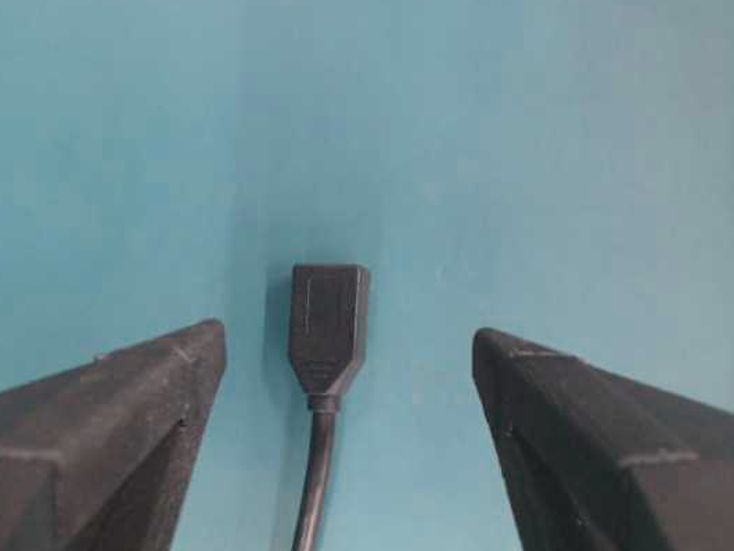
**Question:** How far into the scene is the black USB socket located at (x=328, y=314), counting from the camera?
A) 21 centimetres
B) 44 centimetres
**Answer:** A)

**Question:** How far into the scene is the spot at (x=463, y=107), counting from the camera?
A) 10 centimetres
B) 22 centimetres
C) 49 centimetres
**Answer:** B)

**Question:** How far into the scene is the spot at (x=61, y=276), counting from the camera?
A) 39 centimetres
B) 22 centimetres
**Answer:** B)

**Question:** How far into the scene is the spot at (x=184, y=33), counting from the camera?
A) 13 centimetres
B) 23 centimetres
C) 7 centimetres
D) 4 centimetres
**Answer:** B)

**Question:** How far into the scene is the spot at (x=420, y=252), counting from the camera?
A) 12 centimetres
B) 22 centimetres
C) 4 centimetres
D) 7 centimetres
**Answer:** B)

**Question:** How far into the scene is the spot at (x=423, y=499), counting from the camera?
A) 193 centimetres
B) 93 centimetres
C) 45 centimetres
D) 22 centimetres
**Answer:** D)

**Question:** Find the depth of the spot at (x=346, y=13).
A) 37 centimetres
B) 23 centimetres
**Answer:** B)

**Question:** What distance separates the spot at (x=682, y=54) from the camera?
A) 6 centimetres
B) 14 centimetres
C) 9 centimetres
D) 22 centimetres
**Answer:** D)

